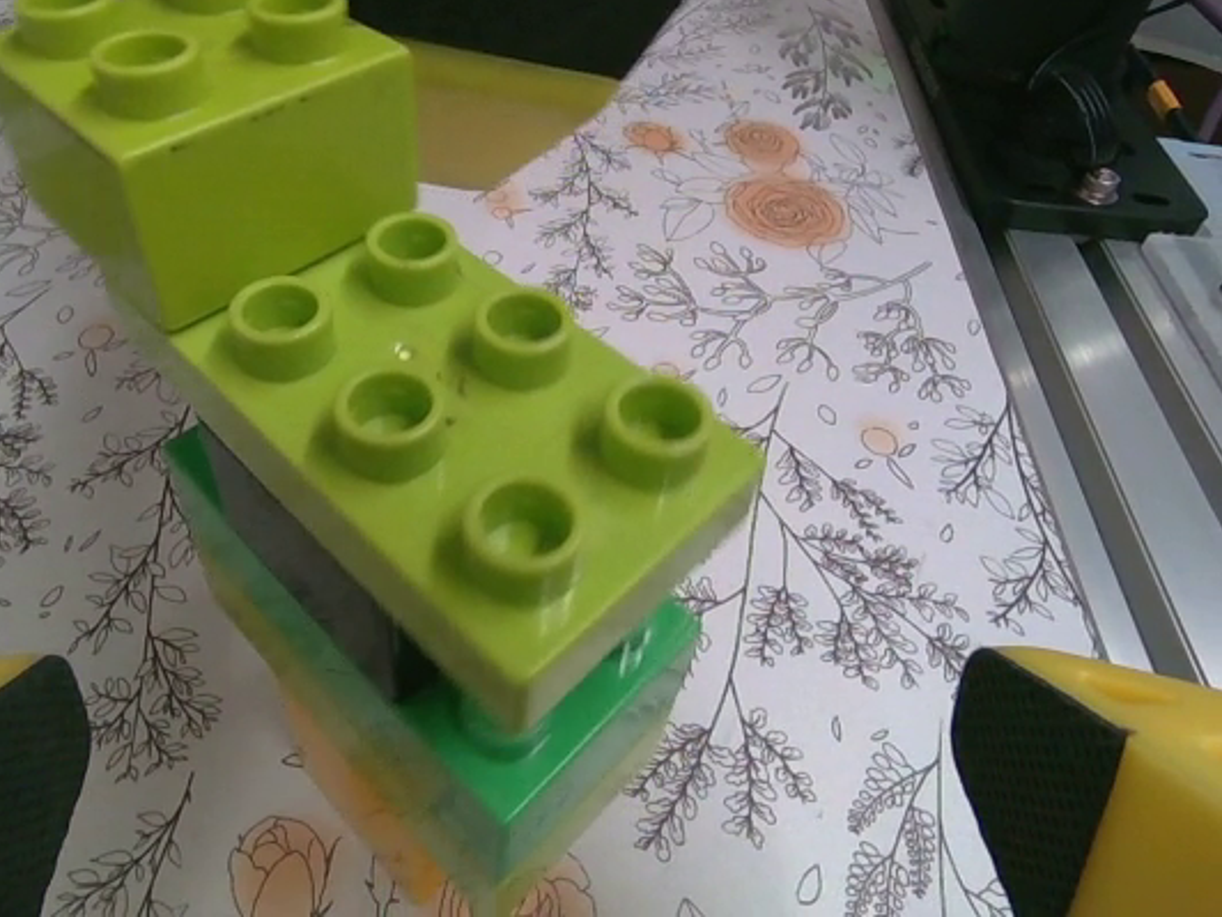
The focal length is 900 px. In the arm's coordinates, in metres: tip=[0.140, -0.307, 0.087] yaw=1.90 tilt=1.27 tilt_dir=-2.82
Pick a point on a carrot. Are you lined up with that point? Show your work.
Carrot: pixel (444, 435)
Where the gripper would land, going straight down: (516, 694)
Gap right in the image ≈ -0.007 m
Gap up in the image ≈ 0.005 m
Image right, in the arm's axes = (cos(yaw), sin(yaw)) = (cos(1.90), sin(1.90)) = (-0.323, 0.946)
Image up, in the arm's axes = (-sin(yaw), cos(yaw)) = (-0.946, -0.323)
Move = gap right × image right + gap up × image up = -0.007 × (-0.323, 0.946) + 0.005 × (-0.946, -0.323) = (-0.002, -0.008) m
Target = tip + move = (0.140, -0.307) + (-0.002, -0.008) = (0.138, -0.315) m
Distance to move = √((-0.002)² + (-0.008)²) = 0.008 m
Lined up (within 0.02 m)? 0.008 < 0.02, so yes
